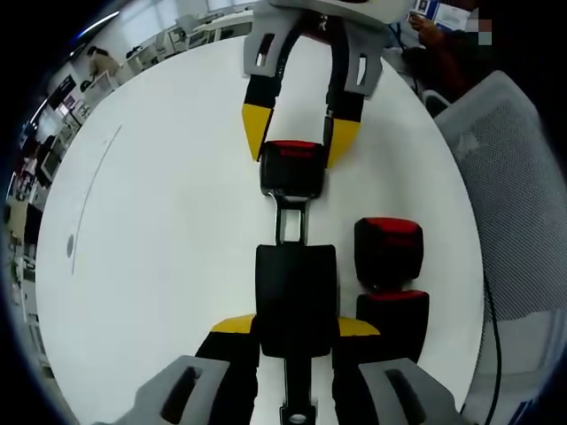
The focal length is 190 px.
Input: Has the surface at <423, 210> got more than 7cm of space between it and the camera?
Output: Yes.
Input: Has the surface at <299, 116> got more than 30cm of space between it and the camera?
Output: No.
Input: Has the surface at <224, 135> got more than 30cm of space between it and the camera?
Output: No.
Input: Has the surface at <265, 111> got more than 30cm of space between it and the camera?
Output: No.
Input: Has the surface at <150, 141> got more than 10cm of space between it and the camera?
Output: Yes.
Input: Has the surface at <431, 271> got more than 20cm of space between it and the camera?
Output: No.
